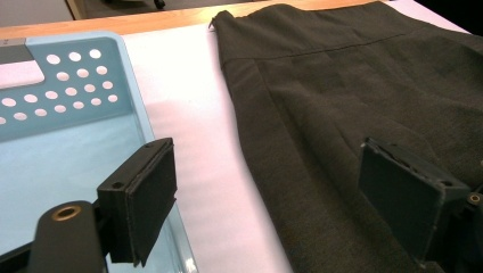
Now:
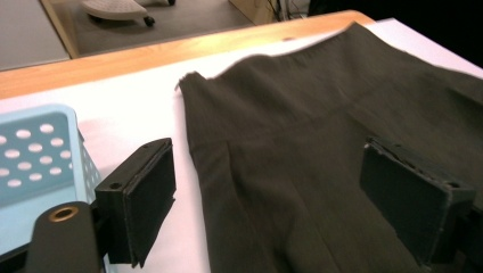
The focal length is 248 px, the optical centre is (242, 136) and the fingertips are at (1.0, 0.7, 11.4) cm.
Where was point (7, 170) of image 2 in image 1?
[56, 94]
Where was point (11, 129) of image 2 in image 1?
[65, 50]
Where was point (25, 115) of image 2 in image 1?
[78, 38]
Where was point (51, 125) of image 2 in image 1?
[99, 52]
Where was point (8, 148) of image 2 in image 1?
[60, 70]
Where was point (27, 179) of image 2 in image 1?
[72, 106]
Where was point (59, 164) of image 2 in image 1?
[101, 95]
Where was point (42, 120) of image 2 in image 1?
[92, 45]
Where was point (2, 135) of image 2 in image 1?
[57, 55]
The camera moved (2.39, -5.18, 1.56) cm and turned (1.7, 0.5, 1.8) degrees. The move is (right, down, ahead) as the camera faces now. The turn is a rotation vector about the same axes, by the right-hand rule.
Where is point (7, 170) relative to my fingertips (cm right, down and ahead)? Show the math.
Match in image 1: (56, 94)
Lens distortion: small
Without the rotation = (56, 94) rotated by (-1.7, -0.5, -1.8) degrees = (52, 107)
Shift in y = 107 − 170 = -63 px
Pixels from centre = 107 − 136 = -29 px
Depth = (focal length × move down − pixels from centre × move ahead) / shift = (248 × (-5.18) − (-29) × 1.56) / (-63) = (-1284.64 − (-45.24)) / (-63) = -1239.4 / (-63) = 19.7 cm
Right of the camera = (x − centre x) × depth / focal length = (7 − 242) × 19.7 / 248 = -18.7 cm
Down from the camera = (y − centre y) × depth / focal length = (170 − 136) × 19.7 / 248 = 2.7 cm
Offset = (right, down, depth) − fingertips = (-18.7, 2.7, 19.7) − (1.0, 0.7, 11.4) = (-19.7, 2.0, 8.3) cm
Between the fingers? no
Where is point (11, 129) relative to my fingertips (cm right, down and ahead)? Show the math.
Match in image 1: (65, 50)
Lens distortion: small
Without the rotation = (65, 50) rotated by (-1.7, -0.5, -1.8) degrees = (61, 63)
Shift in y = 63 − 129 = -66 px
Pixels from centre = 63 − 136 = -73 px
Depth = (focal length × move down − pixels from centre × move ahead) / shift = (248 × (-5.18) − (-73) × 1.56) / (-66) = (-1284.64 − (-113.88)) / (-66) = -1170.76 / (-66) = 17.7 cm
Right of the camera = (x − centre x) × depth / focal length = (11 − 242) × 17.7 / 248 = -16.5 cm
Down from the camera = (y − centre y) × depth / focal length = (129 − 136) × 17.7 / 248 = -0.5 cm
Offset = (right, down, depth) − fingertips = (-16.5, -0.5, 17.7) − (1.0, 0.7, 11.4) = (-17.5, -1.2, 6.3) cm
Between the fingers? no
